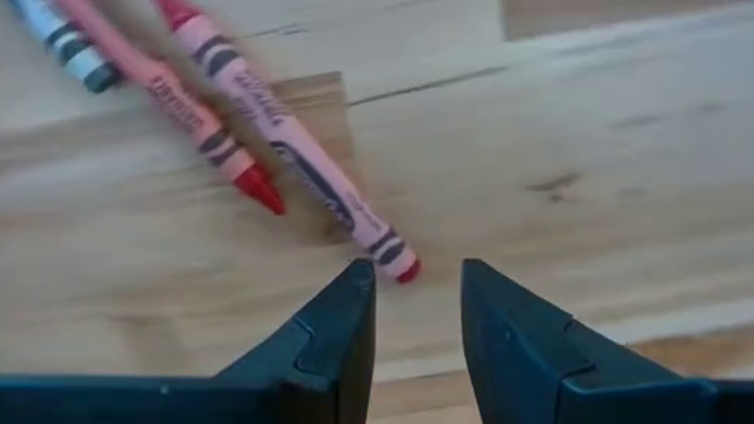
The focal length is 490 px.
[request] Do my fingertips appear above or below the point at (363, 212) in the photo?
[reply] below
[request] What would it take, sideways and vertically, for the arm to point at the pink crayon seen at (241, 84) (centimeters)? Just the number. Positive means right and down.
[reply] -4.3, -4.2
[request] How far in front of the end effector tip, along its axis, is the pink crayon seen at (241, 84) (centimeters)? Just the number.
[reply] 2.3
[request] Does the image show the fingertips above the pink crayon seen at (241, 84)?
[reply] no
